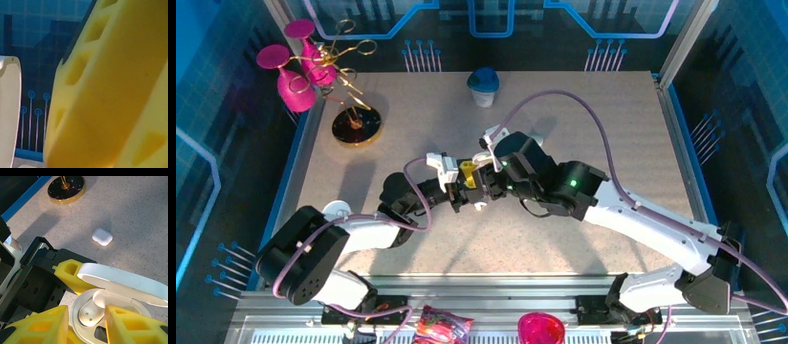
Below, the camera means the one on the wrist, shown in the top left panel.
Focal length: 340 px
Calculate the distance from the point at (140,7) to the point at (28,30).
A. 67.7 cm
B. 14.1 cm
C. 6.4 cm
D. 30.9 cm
A
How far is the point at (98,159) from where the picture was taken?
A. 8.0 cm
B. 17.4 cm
A
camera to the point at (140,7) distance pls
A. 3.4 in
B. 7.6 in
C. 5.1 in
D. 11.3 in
A
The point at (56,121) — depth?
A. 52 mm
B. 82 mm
B
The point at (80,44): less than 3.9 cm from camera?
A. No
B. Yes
A
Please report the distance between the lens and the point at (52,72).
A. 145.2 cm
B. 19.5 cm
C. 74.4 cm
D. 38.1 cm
C
